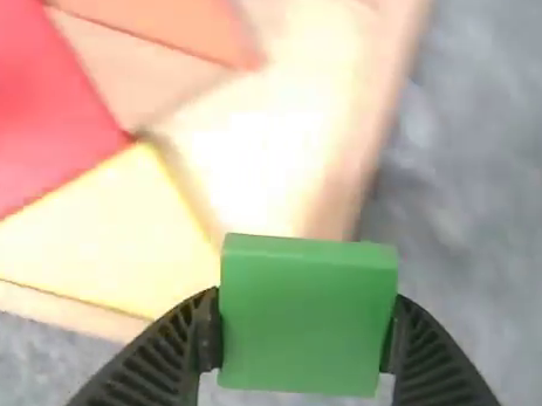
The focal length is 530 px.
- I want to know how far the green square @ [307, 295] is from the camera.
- approximately 114 mm
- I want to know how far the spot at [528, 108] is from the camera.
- approximately 153 mm
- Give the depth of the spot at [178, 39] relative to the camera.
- approximately 142 mm
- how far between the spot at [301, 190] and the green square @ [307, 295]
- approximately 47 mm
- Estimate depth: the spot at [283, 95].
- approximately 149 mm
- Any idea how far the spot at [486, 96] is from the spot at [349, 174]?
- approximately 45 mm
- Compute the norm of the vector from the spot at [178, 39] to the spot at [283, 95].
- approximately 32 mm
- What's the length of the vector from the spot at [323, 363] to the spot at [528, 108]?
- approximately 95 mm
